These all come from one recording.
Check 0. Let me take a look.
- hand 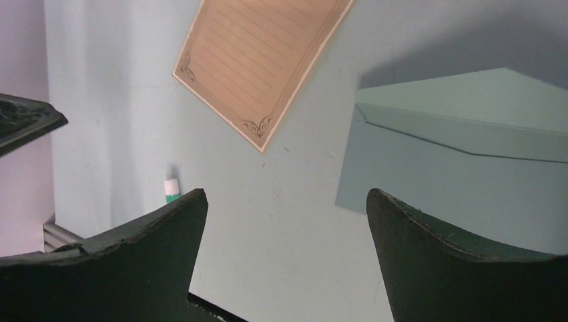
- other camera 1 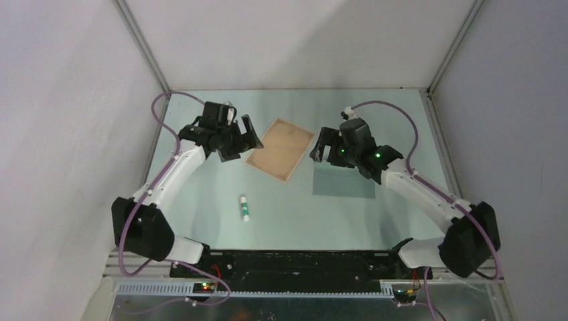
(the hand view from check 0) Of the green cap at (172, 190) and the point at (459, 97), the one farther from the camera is the green cap at (172, 190).
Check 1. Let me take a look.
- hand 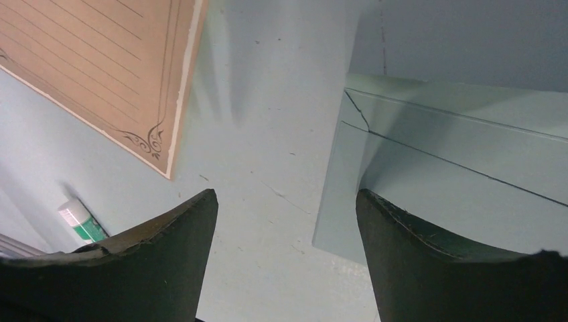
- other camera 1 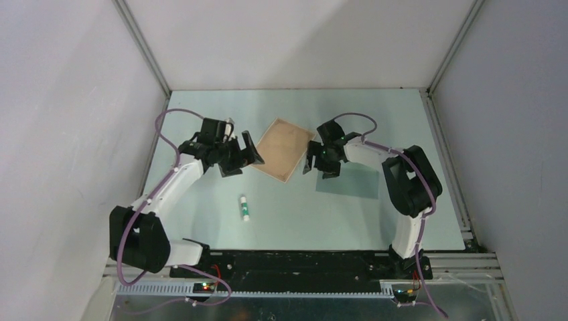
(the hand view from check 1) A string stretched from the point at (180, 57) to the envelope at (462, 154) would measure fourteen centimetres.
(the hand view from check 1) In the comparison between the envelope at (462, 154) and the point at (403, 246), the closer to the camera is the point at (403, 246).
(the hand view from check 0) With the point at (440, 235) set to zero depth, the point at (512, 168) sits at fourteen centimetres.
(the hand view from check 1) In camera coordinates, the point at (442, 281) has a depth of seven centimetres.
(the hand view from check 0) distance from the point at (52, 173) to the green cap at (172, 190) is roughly forty-three centimetres
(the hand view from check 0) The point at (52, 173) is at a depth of sixty-four centimetres.
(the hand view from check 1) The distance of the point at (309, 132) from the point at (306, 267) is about eleven centimetres.
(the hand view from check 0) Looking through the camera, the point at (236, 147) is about thirty-six centimetres away.
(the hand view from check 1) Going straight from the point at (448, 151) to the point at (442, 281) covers seven centimetres.
